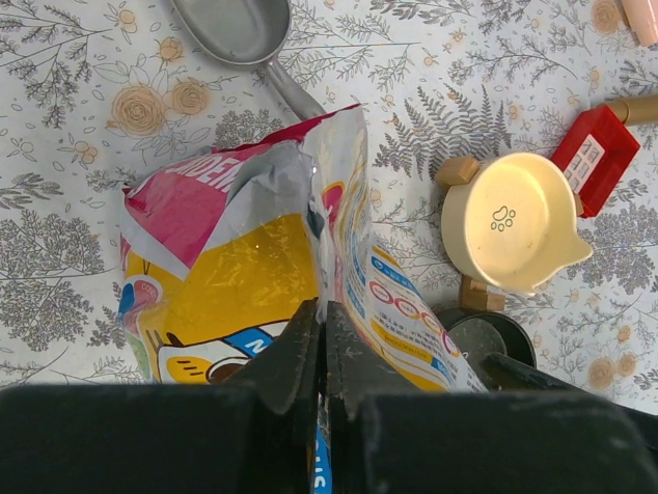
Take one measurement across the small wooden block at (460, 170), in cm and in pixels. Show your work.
Real size ≈ 4.1 cm
Edge pixels: (436, 174), (478, 168)
Size in pixels = sqrt((478 - 436)^2 + (174 - 168)^2) = 42 px
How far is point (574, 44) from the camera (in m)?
0.478
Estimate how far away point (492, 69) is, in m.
0.449
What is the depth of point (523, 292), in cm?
40.7
